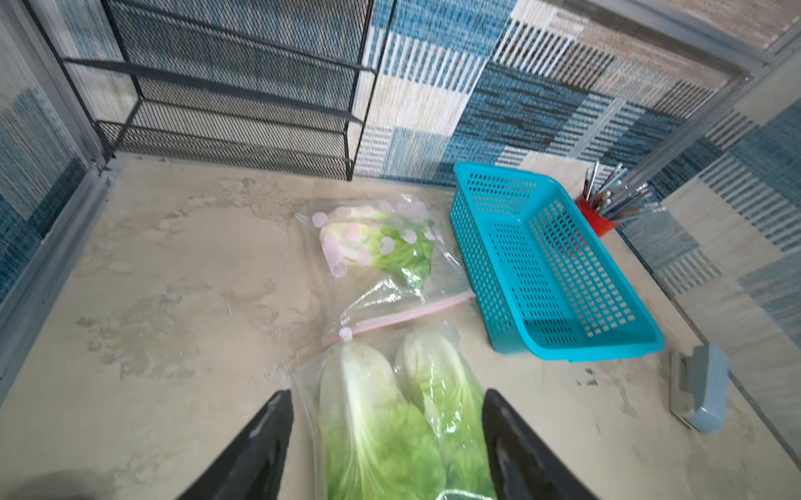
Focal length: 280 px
### How far ahead of the fingertips, along the gripper's axis, is the bag at pixel (390, 276)?
0.280m.

### how far left or right do the fingers have to go to be in line with the bag at pixel (390, 276)
It comes to 0.005m to the right.

